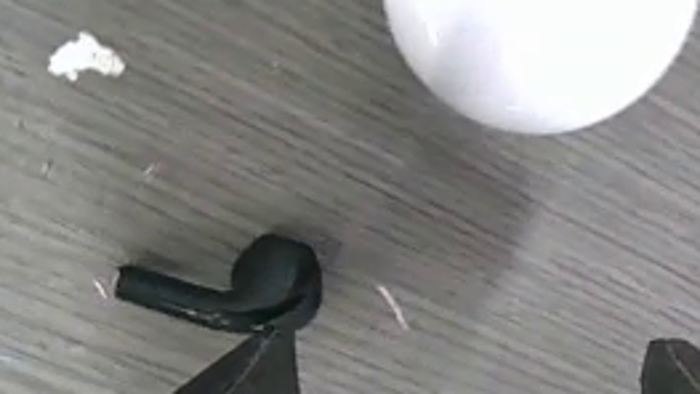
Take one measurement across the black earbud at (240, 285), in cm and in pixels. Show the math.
True size ≈ 3.3 cm
Edge pixels: (115, 294), (320, 280)
Size in pixels = √((320 - 115)² + (294 - 280)²) = 205 px
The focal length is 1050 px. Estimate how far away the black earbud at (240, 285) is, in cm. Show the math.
Depth = focal length · true size / size in pixels = 1050 · 3.3 / 205 = 16.9 cm
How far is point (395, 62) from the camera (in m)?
0.170
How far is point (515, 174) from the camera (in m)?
0.181
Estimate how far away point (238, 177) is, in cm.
17.0
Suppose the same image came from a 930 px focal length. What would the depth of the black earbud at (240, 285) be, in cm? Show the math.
Depth = focal length · true size / size in pixels = 930 · 3.3 / 205 = 15.0 cm
